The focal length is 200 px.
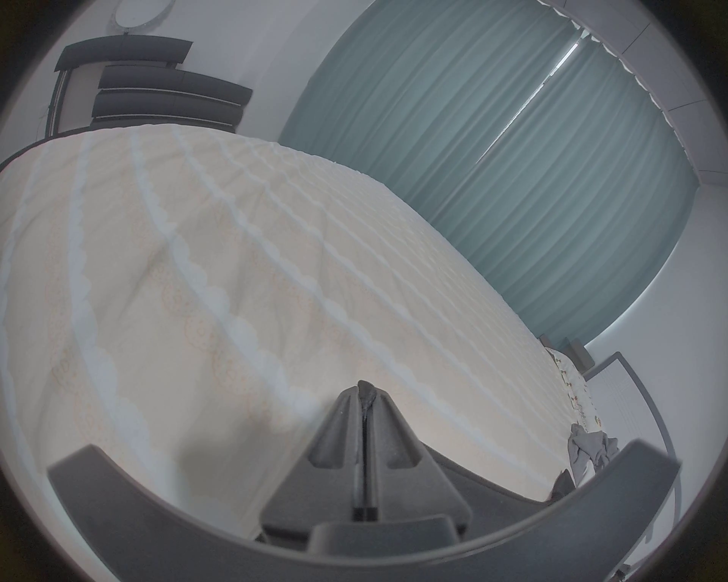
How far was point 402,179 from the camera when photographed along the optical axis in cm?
133.3

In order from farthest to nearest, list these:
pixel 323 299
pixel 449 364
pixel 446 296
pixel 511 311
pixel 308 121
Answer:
pixel 308 121 > pixel 511 311 > pixel 446 296 > pixel 449 364 > pixel 323 299

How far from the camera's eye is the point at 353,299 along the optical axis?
192mm

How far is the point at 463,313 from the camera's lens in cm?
35.2

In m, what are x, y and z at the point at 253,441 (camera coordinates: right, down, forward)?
(-0.053, 0.074, 0.074)

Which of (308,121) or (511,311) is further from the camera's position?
(308,121)

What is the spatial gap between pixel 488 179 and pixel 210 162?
150.5cm

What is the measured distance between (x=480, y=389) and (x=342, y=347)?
7.90 inches

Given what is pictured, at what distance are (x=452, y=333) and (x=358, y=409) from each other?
0.235 metres

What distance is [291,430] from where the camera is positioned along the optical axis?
88 millimetres

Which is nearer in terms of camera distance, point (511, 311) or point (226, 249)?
point (226, 249)

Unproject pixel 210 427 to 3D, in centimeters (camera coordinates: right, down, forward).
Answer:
(-7.1, 6.4, 6.6)

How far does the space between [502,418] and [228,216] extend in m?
0.406

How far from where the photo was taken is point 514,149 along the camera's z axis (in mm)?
936

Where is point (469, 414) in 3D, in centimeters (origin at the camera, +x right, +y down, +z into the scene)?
(11.5, 13.2, 17.4)

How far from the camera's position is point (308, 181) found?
35.7 cm

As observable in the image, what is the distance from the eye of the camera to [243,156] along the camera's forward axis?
0.272 meters

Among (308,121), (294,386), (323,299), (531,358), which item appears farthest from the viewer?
(308,121)

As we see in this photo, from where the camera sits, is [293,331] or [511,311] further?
[511,311]

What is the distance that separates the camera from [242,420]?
78 millimetres

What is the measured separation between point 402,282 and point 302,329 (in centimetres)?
18.3

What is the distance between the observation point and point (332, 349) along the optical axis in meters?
0.139

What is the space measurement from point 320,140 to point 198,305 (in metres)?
1.971
